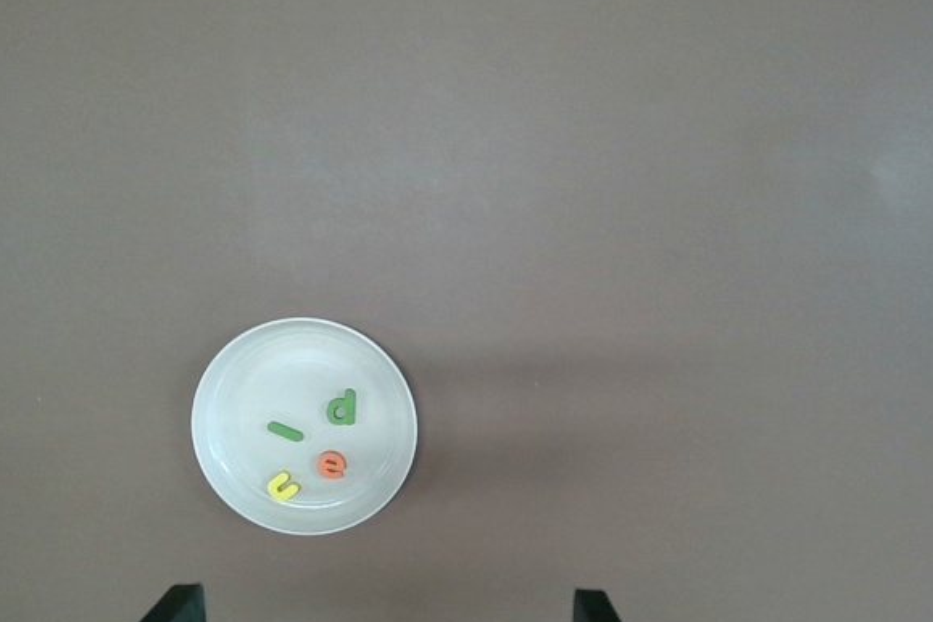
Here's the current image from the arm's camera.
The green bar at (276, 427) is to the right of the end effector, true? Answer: nope
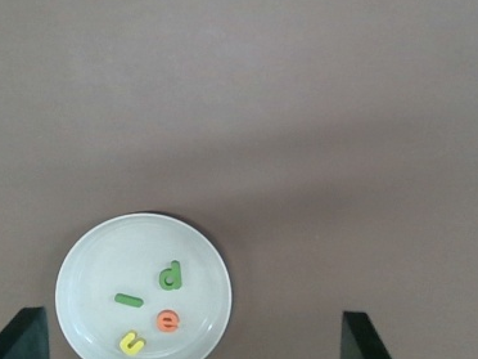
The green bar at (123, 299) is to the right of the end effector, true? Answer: nope
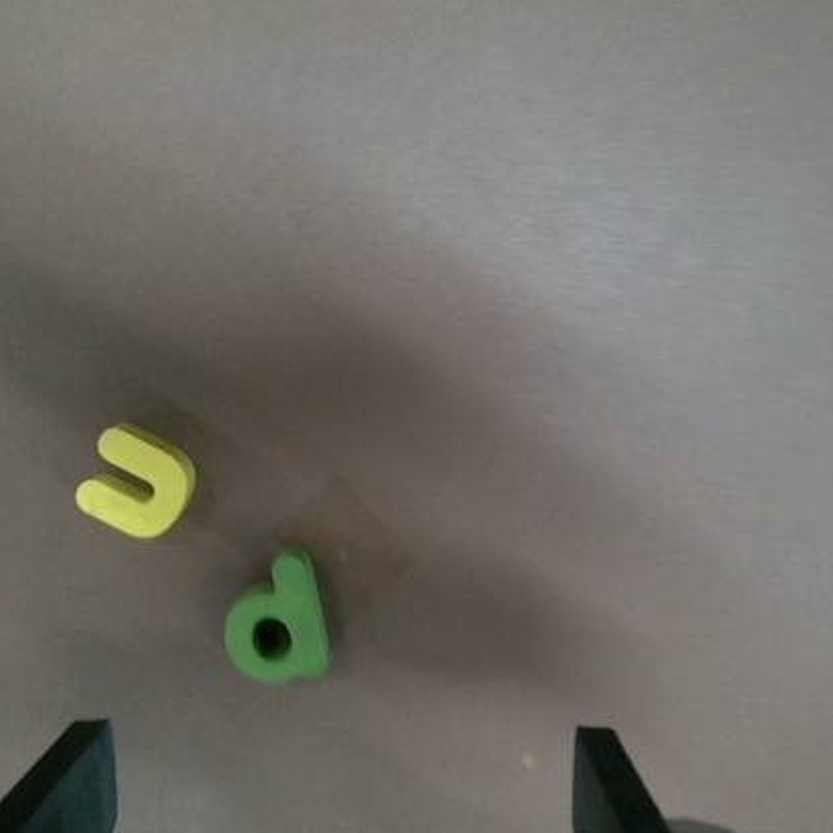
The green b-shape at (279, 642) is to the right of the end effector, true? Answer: nope
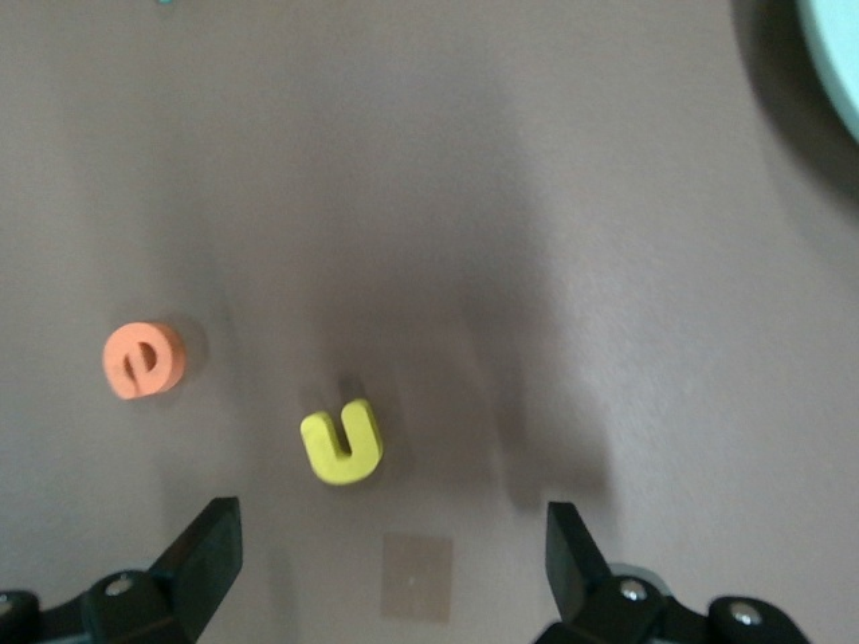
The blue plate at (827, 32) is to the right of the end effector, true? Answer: yep
